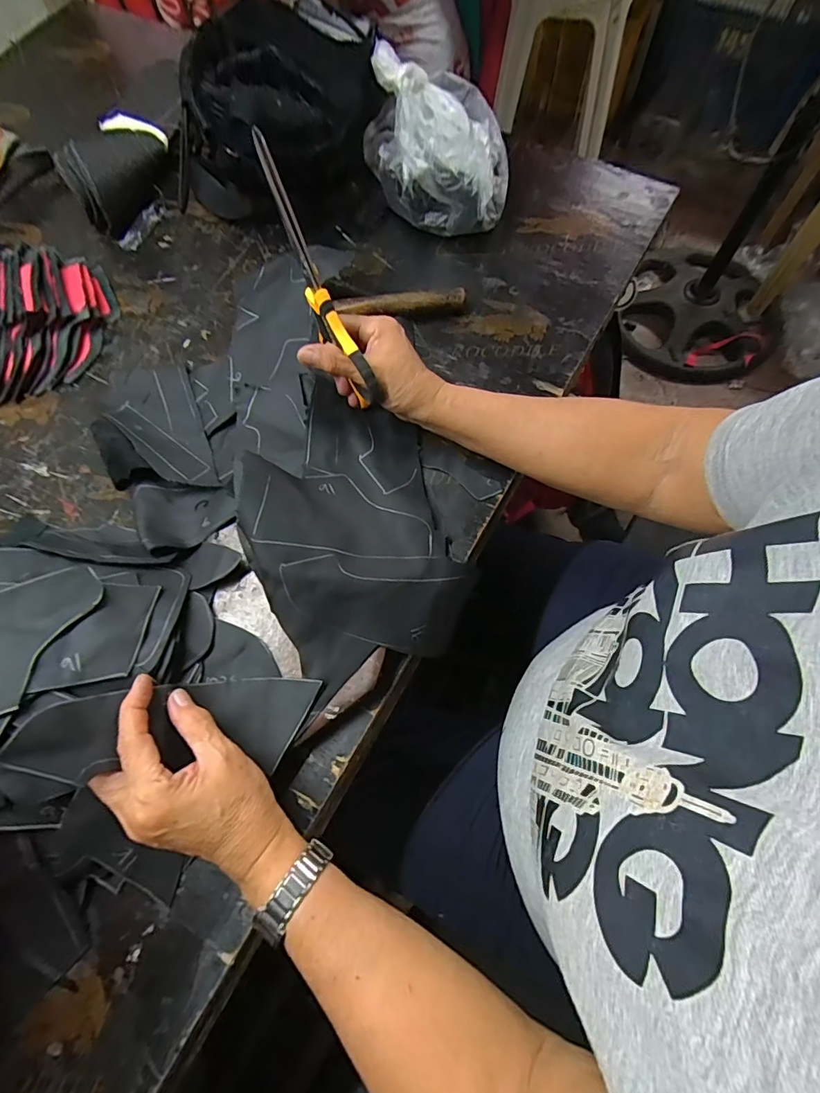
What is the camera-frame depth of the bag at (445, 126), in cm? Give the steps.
Opposite edges: (379, 40), (491, 229)
True size across the view ~ 24.5 cm
Size in pixels = sqrt((491 - 379)**2 + (229 - 40)**2) = 220 px
Focal length ~ 470 px
Depth = focal length * true size / size in pixels = 470 * 24.5 / 220 = 52.3 cm
